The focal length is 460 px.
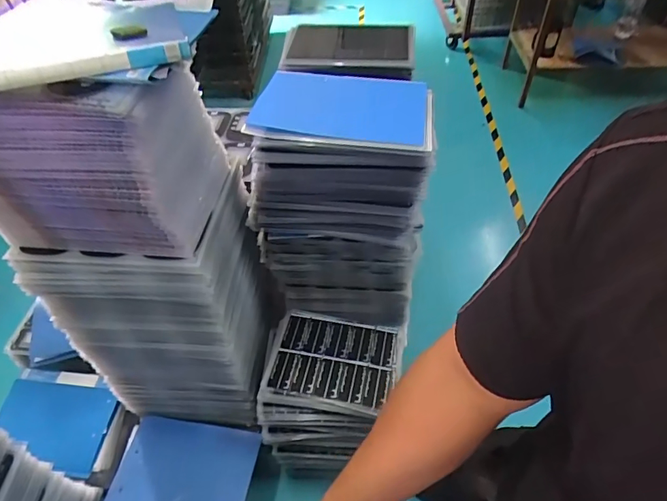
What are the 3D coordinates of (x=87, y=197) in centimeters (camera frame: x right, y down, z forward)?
(-33.5, -7.3, 62.0)

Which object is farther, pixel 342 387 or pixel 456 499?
pixel 342 387

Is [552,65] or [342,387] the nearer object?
[342,387]

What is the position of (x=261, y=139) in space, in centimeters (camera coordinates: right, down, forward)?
(-12.2, -18.8, 77.4)

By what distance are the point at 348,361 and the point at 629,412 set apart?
0.770 m

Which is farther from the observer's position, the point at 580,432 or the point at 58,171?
the point at 58,171

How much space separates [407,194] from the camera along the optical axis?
2.701ft

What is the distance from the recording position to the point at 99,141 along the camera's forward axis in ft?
1.832

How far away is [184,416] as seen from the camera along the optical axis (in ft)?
3.720

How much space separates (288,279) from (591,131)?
199.1 cm

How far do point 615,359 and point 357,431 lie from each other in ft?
2.686

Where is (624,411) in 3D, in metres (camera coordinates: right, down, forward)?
(0.148, 0.082, 0.232)

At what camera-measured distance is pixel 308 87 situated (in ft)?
3.301

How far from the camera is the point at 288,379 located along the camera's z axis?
958 millimetres

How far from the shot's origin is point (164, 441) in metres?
1.105

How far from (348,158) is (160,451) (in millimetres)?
835

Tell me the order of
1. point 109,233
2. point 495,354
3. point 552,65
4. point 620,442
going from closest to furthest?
point 620,442
point 495,354
point 109,233
point 552,65

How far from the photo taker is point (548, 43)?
2.278 metres

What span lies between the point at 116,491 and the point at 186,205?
75.0 cm

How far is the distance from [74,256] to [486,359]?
25.14 inches

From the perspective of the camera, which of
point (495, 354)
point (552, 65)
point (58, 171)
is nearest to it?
point (495, 354)

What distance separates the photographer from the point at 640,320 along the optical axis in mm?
222

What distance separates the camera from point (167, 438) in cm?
111.0
